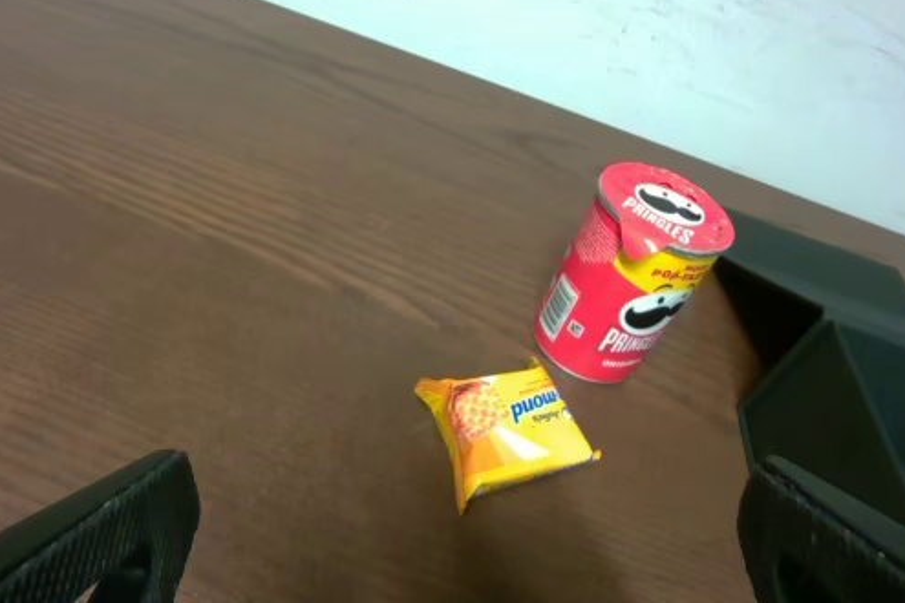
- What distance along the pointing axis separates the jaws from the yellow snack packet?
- ~12.9 cm
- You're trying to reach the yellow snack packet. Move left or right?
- right
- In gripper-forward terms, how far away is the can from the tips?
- ~18.0 cm
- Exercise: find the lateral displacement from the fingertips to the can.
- right: 8.6 cm
